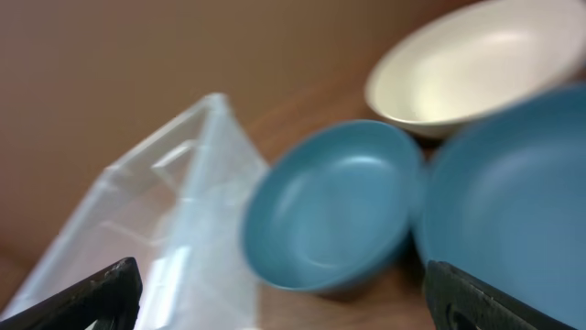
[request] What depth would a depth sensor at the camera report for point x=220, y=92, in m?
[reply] 0.618 m
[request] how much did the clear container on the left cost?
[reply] can't tell from the photo
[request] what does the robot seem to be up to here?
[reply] it looks like it's moving or sorting bowls on a table.
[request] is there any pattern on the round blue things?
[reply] no, they look plain
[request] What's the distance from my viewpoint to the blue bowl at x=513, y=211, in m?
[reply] 0.228 m
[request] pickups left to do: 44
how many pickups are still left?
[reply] 44 pickups
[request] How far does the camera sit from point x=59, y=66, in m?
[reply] 0.573 m
